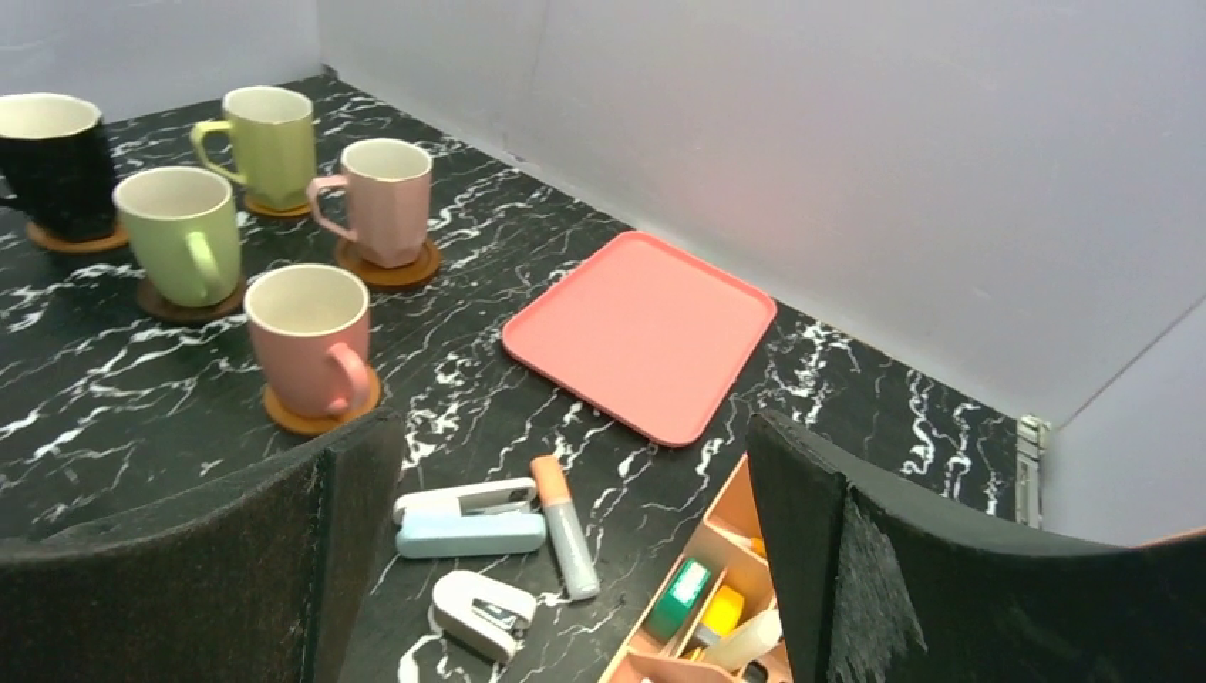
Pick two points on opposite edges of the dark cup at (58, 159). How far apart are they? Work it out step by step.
Real size ≈ 12.5 cm
Edge pixels: (58, 94), (58, 236)
Size in the image = 236 - 94 = 142 px
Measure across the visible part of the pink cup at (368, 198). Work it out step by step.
Real size ≈ 11.8 cm
Edge pixels: (364, 259), (372, 140)
Size in the image = √((372 - 364)² + (259 - 140)²) = 119 px
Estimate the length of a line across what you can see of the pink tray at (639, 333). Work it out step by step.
Real size ≈ 22.3 cm
Edge pixels: (562, 279), (733, 382)
Size in the image = √((733 - 562)² + (382 - 279)²) = 200 px
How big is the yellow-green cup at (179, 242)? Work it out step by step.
Real size ≈ 12.0 cm
Edge pixels: (169, 166), (188, 306)
Size in the image = √((188 - 169)² + (306 - 166)²) = 141 px
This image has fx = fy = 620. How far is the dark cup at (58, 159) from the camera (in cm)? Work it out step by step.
Depth = focal length · real size / size in the image = 620 · 12.5 / 142 = 54.6 cm
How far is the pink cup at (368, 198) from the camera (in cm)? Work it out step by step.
Depth = focal length · real size / size in the image = 620 · 11.8 / 119 = 61.5 cm
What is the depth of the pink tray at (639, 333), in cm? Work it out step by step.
Depth = focal length · real size / size in the image = 620 · 22.3 / 200 = 69.1 cm
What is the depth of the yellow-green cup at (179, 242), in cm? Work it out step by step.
Depth = focal length · real size / size in the image = 620 · 12.0 / 141 = 52.8 cm
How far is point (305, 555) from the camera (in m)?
0.100
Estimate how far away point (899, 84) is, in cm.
63.8
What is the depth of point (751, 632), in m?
0.316
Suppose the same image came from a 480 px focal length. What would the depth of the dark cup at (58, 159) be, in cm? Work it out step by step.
Depth = focal length · real size / size in the image = 480 · 12.5 / 142 = 42.3 cm
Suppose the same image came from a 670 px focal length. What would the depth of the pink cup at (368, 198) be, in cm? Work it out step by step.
Depth = focal length · real size / size in the image = 670 · 11.8 / 119 = 66.4 cm
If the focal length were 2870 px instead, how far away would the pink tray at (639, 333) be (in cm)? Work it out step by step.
Depth = focal length · real size / size in the image = 2870 · 22.3 / 200 = 320.0 cm
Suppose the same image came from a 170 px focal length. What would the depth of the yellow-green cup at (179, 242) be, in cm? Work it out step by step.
Depth = focal length · real size / size in the image = 170 · 12.0 / 141 = 14.5 cm
